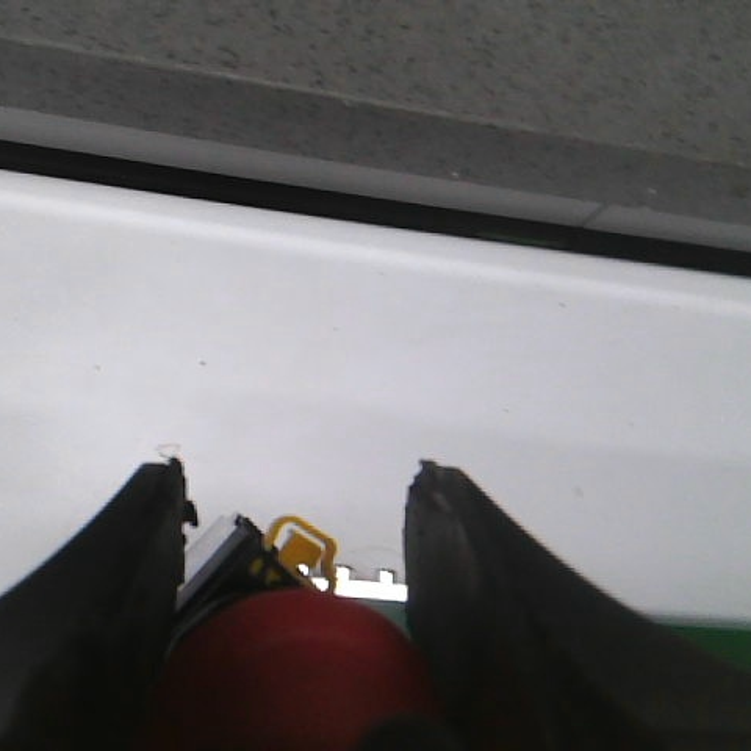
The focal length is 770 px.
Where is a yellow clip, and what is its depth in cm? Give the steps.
Location: (312, 548)
Endpoints: (269, 529), (335, 568)
Size in pixels = sqrt((335 - 269)**2 + (568 - 529)**2) = 77 px
Actual size ~ 3.1 cm
Distance = focal length * actual size / size in pixels = 770 * 3.1 / 77 = 31.0 cm
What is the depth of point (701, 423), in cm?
35.8
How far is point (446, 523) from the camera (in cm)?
10.6
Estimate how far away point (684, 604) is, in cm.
33.0
